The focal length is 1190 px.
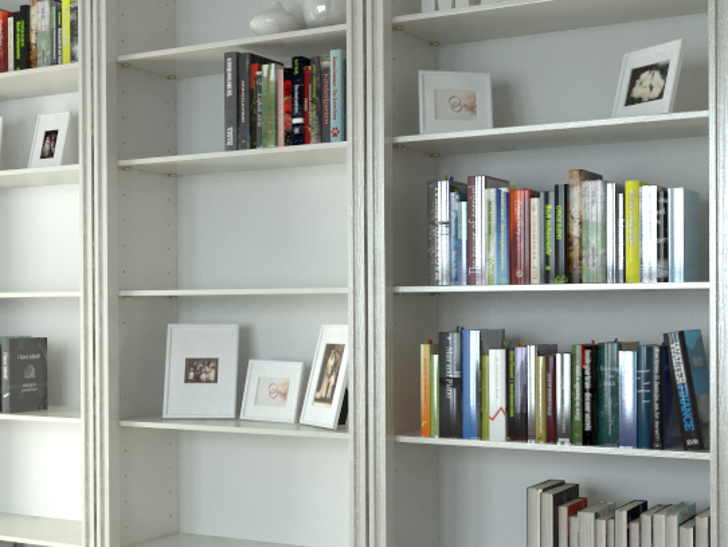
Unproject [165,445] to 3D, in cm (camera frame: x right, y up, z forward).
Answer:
(-66, -57, 395)

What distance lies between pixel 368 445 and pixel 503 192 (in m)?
0.77

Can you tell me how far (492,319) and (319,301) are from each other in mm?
591

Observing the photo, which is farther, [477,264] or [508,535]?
[508,535]

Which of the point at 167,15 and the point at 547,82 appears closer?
the point at 547,82

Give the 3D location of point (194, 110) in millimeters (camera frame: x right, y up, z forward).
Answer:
(-571, 545, 4009)

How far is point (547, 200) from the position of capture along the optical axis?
309 centimetres

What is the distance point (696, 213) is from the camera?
10.0 feet

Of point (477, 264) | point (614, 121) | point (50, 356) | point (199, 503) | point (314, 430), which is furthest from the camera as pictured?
point (50, 356)

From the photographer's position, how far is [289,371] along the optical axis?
3.67 meters

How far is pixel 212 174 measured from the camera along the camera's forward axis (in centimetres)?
397

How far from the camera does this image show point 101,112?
3.72 m

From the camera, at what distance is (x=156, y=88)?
3953 mm

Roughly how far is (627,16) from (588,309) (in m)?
0.80

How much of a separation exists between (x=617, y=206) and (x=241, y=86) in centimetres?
118

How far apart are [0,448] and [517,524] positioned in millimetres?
2061

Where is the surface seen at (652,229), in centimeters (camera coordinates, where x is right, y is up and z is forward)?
(71, 11, 296)

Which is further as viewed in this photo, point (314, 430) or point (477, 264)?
point (314, 430)

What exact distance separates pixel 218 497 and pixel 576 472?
1.25m

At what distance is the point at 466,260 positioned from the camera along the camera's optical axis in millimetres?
3193

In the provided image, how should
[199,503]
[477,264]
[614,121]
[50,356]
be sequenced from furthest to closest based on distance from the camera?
[50,356] → [199,503] → [477,264] → [614,121]

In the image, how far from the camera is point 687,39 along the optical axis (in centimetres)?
322

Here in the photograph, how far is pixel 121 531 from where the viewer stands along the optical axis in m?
3.74
